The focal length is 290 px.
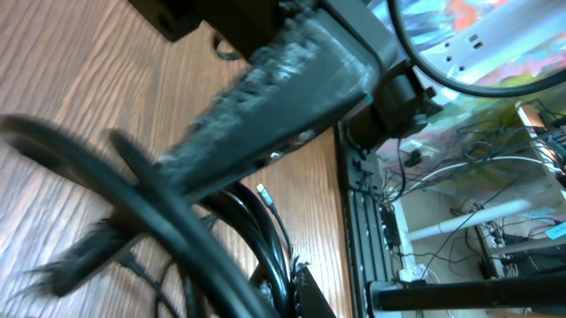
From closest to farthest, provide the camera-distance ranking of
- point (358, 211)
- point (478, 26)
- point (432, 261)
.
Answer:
point (478, 26) → point (358, 211) → point (432, 261)

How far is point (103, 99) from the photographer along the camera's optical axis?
1.054 ft

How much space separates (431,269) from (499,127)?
0.922m

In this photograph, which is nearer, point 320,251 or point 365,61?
point 365,61

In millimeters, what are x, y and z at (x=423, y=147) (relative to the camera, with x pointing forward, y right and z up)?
(1469, 713, 59)

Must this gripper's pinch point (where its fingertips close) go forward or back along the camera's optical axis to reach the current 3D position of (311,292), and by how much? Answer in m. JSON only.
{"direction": "back", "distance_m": 0.032}

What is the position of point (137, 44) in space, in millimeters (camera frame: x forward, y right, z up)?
(372, -191, 150)

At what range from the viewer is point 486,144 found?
1158 mm

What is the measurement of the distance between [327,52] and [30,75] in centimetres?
36.2

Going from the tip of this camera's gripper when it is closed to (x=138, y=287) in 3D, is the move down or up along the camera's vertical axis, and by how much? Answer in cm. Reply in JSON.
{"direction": "down", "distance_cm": 8.6}

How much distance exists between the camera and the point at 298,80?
2.47 inches

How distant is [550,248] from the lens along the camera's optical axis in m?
1.780

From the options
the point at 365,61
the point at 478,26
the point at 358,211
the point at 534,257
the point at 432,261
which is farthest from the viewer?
the point at 534,257

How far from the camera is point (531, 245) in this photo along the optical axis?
186.8cm

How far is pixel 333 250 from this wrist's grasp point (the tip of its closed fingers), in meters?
0.323

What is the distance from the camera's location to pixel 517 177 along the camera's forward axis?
5.764 feet

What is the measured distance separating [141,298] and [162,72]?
0.267m

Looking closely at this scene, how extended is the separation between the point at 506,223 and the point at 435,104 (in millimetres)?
2326

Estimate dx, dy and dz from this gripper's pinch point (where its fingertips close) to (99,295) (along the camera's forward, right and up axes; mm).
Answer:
(154, -161, -86)

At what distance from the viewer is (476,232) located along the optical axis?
2.101 m

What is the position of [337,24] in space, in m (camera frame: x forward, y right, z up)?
(0.064, 0.012, 0.030)

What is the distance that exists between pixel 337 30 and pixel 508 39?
13.44 inches

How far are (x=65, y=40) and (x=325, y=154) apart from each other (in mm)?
369

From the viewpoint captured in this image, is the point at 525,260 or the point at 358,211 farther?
the point at 525,260

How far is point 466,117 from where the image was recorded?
4.277 feet

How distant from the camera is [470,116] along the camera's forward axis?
129.7 cm
